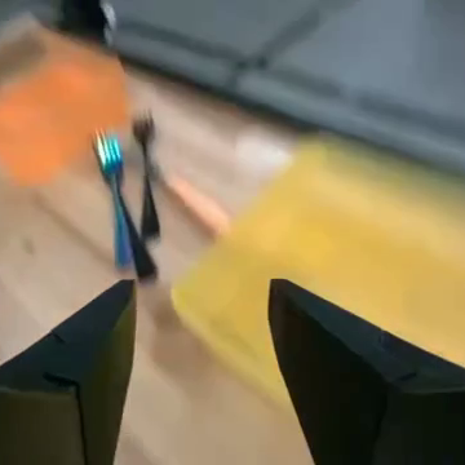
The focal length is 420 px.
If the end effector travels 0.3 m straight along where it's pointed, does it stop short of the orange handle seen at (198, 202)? Nope.
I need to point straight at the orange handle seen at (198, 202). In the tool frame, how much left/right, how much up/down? Right 0.009 m, then down 0.043 m.
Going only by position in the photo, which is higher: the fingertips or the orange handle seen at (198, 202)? The orange handle seen at (198, 202).
